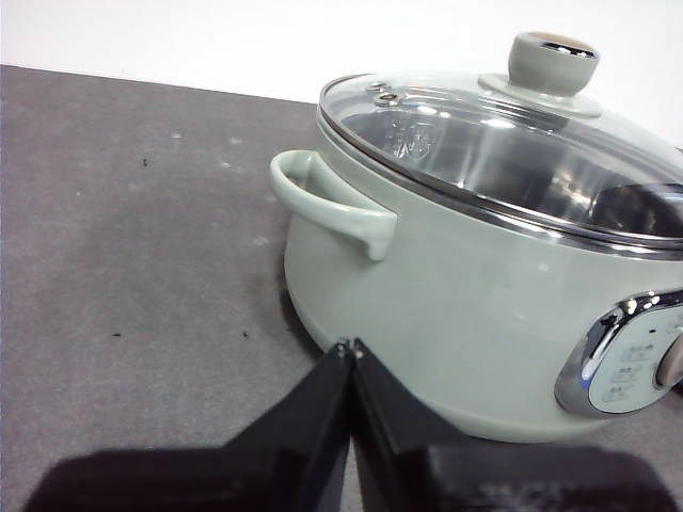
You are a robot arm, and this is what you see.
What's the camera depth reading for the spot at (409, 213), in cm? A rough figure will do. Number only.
21
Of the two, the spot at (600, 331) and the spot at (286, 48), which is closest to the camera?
spot at (600, 331)
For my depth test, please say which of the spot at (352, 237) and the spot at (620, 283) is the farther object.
spot at (352, 237)
